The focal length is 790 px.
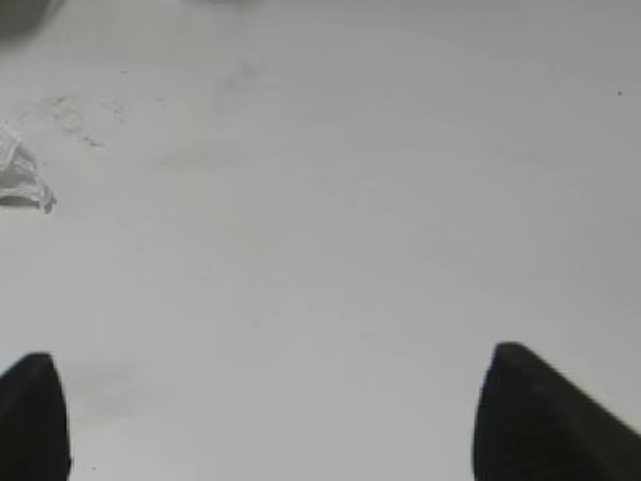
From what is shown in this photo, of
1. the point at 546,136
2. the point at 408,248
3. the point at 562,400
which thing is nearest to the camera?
the point at 562,400

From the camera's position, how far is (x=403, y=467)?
32.7cm

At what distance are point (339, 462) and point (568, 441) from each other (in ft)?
0.804

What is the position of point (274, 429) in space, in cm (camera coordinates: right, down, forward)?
(-2.0, 8.0, 33.4)

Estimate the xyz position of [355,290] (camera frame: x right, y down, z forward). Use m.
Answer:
(0.017, 0.024, 0.385)

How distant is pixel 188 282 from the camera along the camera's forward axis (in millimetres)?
382

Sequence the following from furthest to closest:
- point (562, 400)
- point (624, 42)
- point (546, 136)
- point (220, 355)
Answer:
point (624, 42) → point (546, 136) → point (220, 355) → point (562, 400)

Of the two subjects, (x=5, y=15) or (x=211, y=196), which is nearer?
(x=211, y=196)

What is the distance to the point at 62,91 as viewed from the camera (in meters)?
0.468

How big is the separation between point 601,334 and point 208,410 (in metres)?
0.185

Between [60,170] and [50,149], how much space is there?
18 millimetres

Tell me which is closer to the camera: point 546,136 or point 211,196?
point 211,196

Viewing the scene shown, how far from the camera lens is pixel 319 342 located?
14.34 inches

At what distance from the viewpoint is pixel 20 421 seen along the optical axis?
3.84 inches

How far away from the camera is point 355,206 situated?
42.2 centimetres

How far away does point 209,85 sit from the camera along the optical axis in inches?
18.86

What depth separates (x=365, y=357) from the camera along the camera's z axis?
36.1 cm

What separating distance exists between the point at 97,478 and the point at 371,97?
0.273 m

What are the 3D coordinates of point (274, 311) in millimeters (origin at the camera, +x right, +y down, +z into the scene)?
(-22, 34, 373)

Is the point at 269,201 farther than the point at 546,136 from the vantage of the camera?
No

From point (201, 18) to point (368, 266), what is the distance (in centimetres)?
22.7

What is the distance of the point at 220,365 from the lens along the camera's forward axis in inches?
13.88

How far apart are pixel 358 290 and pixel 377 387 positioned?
5.4 centimetres
